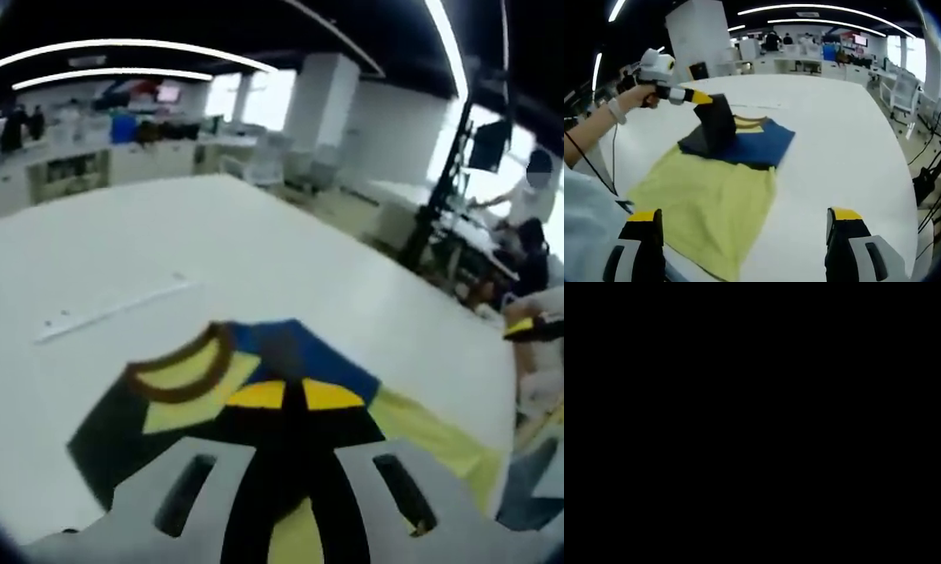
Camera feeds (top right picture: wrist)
* **distance camera to the point at (x=733, y=233):** 19.9cm
* **distance from camera to the desk located at (x=848, y=160):** 28.7cm
* **more distant of the garment located at (x=713, y=181) / the point at (x=683, y=69):** The point at (x=683, y=69)
* **the point at (x=682, y=133) vs the point at (x=775, y=192) closest:** The point at (x=775, y=192)
* **depth separation the point at (x=741, y=171) to the point at (x=706, y=46):** 215.1cm
* **range to the point at (x=811, y=72):** 375.3cm
